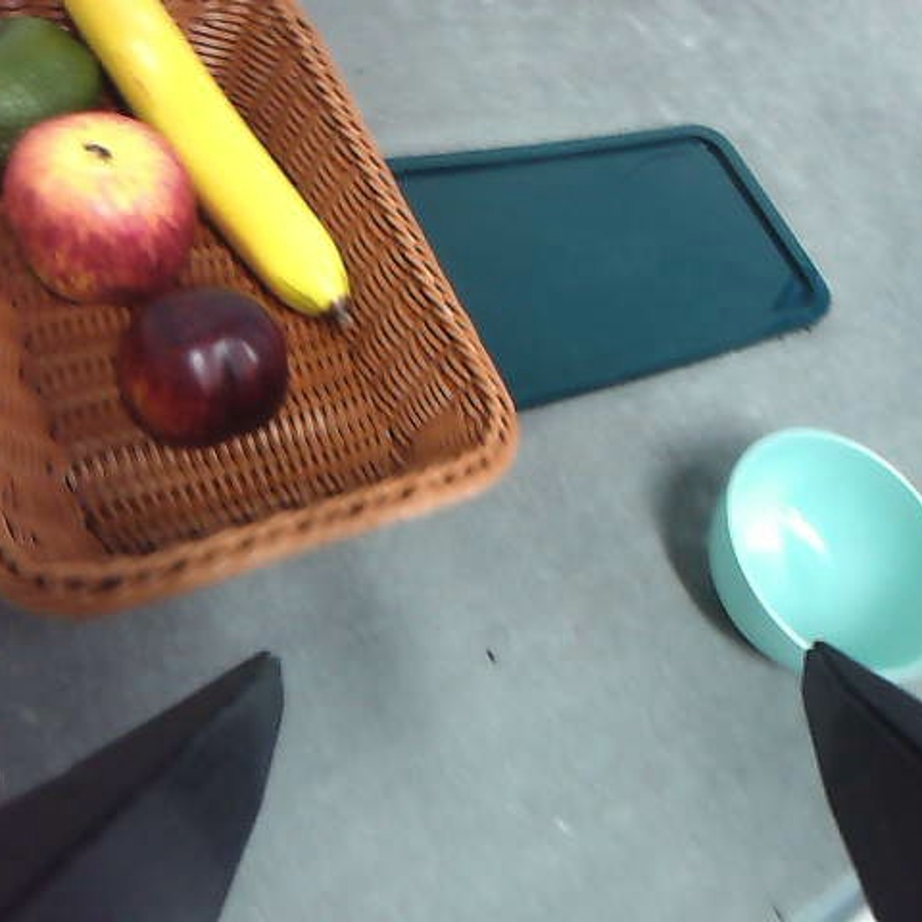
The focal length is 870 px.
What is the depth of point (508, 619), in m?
0.385
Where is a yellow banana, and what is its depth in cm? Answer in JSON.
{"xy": [212, 146], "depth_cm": 38.3}
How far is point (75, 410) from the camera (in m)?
0.353
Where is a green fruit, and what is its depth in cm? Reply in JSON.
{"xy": [4, 87], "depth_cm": 35.1}
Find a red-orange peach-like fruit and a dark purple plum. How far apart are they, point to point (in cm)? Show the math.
Red-orange peach-like fruit: pixel (100, 202), depth ~ 32.7 cm
Dark purple plum: pixel (202, 363), depth ~ 31.9 cm
Offset across the image ~ 7.4 cm
Depth offset = 32.7 - 31.9 = 0.8 cm
Total distance = sqrt(offset across the image**2 + depth offset**2) = sqrt(7.4**2 + 0.8**2) = 7.4 cm
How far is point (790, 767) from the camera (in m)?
0.399
